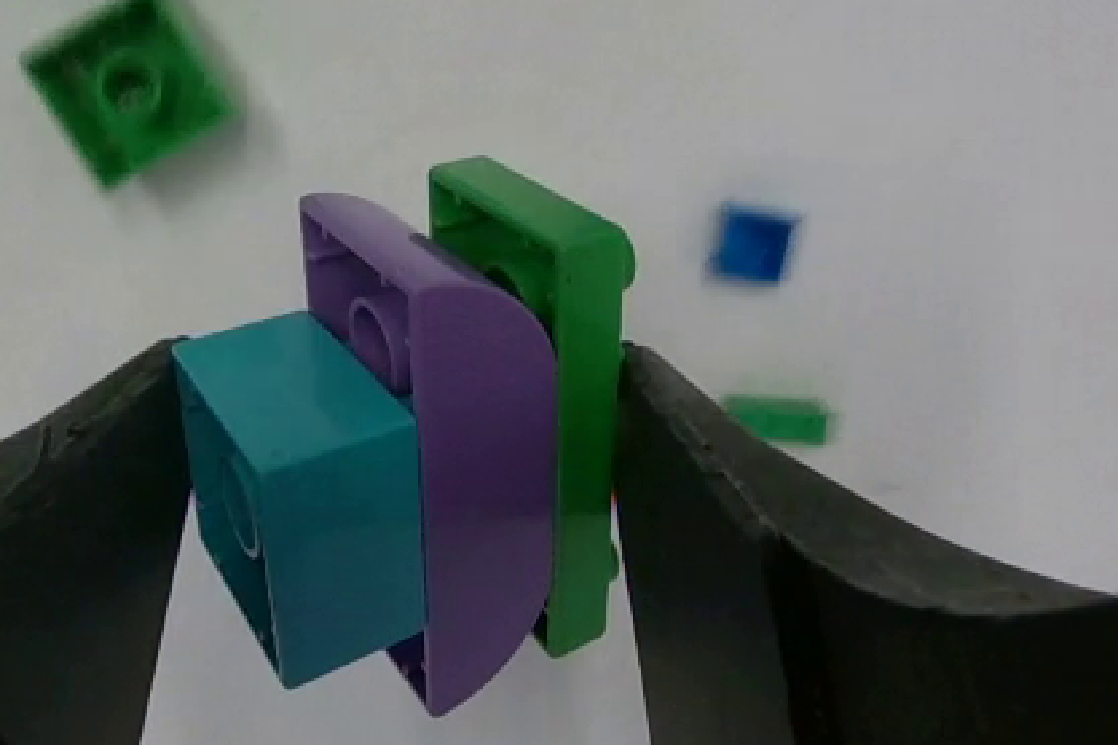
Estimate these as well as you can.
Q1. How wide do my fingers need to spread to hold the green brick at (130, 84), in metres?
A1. ~0.030m

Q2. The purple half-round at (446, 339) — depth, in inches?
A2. ~4.4in

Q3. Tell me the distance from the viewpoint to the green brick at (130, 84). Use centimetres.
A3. ~20.3cm

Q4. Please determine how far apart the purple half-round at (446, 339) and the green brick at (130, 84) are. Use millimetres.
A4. ~116mm

